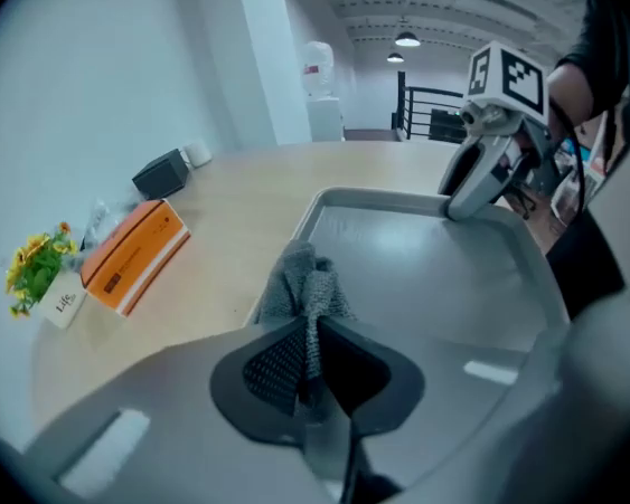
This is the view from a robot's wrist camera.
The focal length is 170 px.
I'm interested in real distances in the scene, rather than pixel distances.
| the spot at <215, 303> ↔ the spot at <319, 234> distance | 128mm |
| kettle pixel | not in frame |
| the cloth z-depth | 122mm |
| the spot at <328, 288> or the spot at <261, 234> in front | the spot at <328, 288> |
